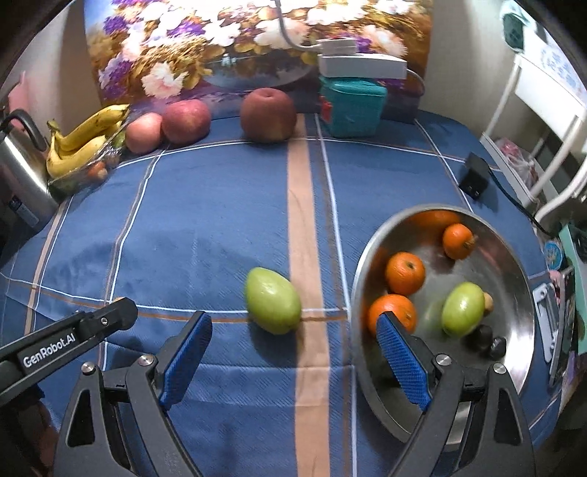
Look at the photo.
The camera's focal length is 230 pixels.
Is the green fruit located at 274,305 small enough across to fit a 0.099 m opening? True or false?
true
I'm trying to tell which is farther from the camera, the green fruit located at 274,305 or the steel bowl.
the steel bowl
